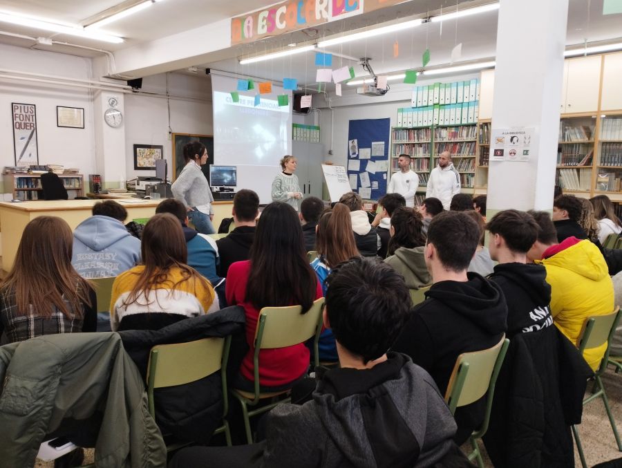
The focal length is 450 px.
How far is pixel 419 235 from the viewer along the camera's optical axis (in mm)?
2783

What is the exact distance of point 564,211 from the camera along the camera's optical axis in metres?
3.31

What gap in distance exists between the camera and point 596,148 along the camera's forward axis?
621 centimetres

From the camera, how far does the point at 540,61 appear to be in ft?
10.9

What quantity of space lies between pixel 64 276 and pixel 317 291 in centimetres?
106

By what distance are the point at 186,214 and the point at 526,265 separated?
2.25 metres

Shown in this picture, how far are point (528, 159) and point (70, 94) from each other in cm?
769

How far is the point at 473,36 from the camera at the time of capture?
20.9ft

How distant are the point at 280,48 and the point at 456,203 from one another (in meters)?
4.20

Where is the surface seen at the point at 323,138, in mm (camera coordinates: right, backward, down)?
(294, -11031, -2316)

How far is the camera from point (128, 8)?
217 inches

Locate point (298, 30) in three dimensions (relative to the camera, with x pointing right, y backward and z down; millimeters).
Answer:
(-142, -5047, -2258)

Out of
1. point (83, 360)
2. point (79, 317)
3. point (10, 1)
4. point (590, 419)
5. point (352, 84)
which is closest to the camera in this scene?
point (83, 360)

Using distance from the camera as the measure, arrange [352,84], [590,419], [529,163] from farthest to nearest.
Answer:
[352,84]
[529,163]
[590,419]

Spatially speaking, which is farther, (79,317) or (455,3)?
(455,3)

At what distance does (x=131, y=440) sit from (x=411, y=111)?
806 cm

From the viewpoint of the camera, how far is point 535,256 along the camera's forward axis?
2594 mm

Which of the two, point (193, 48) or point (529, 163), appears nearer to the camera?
point (529, 163)

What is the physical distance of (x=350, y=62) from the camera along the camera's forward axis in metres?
8.17

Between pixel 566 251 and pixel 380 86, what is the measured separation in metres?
3.37

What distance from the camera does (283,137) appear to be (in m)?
9.57

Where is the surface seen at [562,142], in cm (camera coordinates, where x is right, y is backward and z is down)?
(363, -654, -132)
